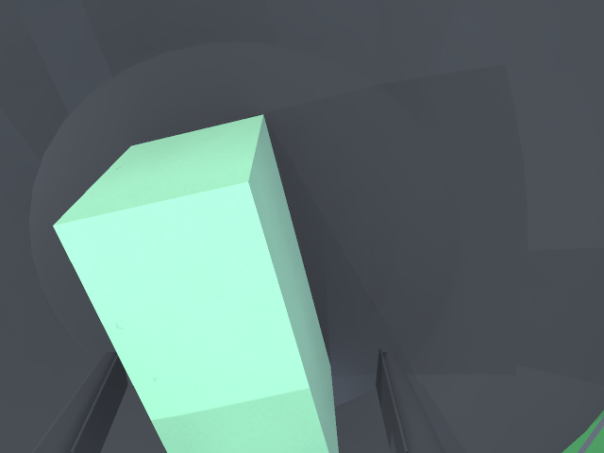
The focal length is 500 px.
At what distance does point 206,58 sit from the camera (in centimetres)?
11.4

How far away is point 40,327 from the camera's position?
0.475 ft

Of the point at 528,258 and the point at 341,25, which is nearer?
the point at 341,25

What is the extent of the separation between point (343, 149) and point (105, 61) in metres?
0.06

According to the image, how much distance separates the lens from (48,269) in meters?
0.14

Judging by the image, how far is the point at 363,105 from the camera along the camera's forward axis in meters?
0.12

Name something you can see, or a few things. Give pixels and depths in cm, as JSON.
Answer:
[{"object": "plate", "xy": [395, 168], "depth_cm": 12.7}, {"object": "block", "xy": [207, 293], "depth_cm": 8.9}]

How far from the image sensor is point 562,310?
0.13 meters

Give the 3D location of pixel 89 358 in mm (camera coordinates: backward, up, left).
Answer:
(-152, -40, 65)

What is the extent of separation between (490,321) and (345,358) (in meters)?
0.04

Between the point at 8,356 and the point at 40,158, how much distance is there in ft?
0.20

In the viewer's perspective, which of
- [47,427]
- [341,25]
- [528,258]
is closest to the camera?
[341,25]

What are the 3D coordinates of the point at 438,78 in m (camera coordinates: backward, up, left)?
(-0.113, 0.033, -0.031)

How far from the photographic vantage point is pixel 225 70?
11.5 cm

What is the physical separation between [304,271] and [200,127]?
0.155 ft

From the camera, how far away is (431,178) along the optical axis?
0.13m

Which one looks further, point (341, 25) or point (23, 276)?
point (23, 276)

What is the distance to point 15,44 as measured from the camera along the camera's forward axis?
0.11 metres
